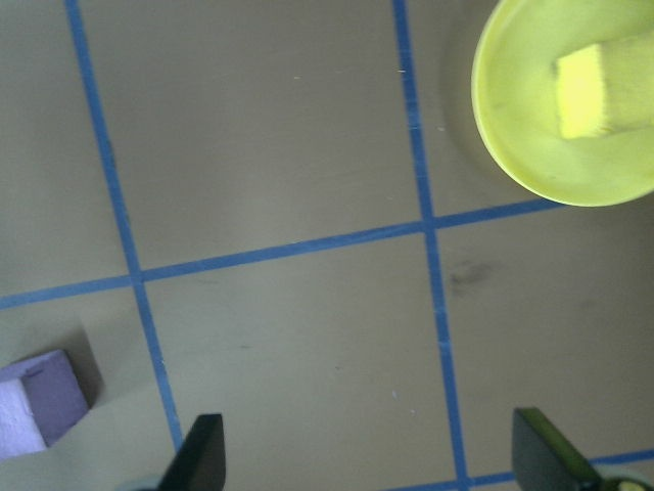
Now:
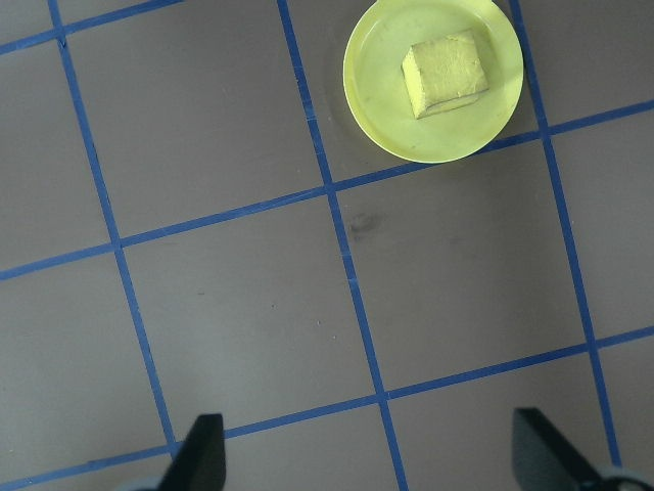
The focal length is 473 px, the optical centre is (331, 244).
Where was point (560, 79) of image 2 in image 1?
out of view
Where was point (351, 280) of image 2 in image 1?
[442, 343]
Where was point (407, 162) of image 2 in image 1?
[539, 197]
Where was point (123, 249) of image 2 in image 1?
[144, 283]
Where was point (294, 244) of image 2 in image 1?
[374, 294]
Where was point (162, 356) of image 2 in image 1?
[192, 418]
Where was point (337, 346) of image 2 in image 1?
[416, 421]
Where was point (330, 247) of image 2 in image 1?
[421, 300]
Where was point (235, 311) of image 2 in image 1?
[289, 371]
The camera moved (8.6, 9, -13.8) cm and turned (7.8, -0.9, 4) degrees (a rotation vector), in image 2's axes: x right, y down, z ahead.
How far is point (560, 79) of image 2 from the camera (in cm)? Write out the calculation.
Same point in image 1: out of view, so can't triangulate
Depth by eye ≈ 49.9 cm
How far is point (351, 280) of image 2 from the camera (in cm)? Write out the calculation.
Same point in image 1: (442, 343)
Lens distortion: small
With the camera's turn undone = (442, 343) rotated by (-7.8, 0.9, -4) degrees = (463, 404)
Parallax in y = 404 - 280 = 124 px
Pixels from centre = 404 - 244 = 160 px
Depth = (focal length · move down - pixels from centre · move ahead) / parallax = (473 · 9 - 160 · (-13.8)) / 124 = (4257 - (-2208)) / 124 = 6465 / 124 = 52.1 cm
